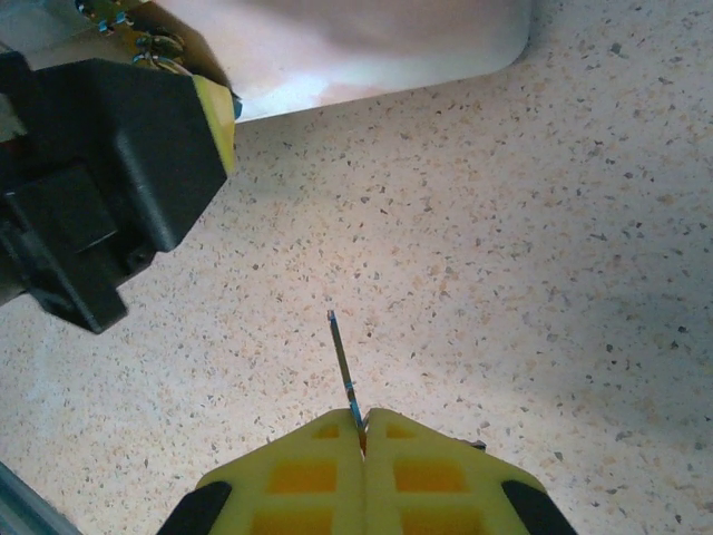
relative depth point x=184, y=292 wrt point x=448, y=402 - 3.5 in.
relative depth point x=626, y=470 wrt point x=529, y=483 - 2.9 in.
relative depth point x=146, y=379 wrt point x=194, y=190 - 4.5 in.
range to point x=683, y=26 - 5.7 in.
